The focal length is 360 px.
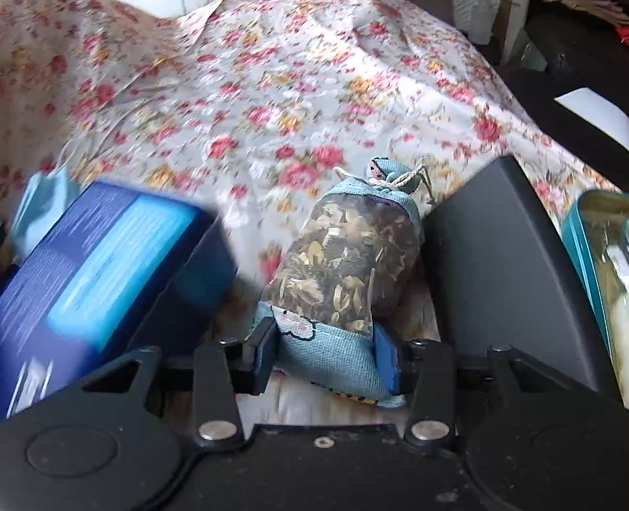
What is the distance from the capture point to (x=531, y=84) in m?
0.528

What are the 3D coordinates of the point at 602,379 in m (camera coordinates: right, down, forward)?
(0.099, 0.045, 0.091)

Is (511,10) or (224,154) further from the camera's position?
(511,10)

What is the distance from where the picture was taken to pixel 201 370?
3.13 inches

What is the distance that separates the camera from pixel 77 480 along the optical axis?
0.038 m

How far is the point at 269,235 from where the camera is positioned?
0.708ft

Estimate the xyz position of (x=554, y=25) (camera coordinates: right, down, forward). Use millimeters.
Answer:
(630, -600, 651)

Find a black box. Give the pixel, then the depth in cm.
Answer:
(502, 268), 14.2 cm

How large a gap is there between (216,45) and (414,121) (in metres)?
0.310

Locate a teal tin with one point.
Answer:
(589, 249)

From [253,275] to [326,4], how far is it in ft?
1.366

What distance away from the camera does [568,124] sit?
0.444 metres

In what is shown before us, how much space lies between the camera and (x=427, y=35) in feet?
1.371

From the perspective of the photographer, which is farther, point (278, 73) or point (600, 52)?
point (600, 52)

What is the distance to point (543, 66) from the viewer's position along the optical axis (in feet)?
2.042

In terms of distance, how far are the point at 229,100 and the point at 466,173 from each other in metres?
0.227

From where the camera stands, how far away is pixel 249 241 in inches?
8.42

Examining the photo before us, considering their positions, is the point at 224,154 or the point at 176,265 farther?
the point at 224,154

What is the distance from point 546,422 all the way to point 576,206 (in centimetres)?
21.3
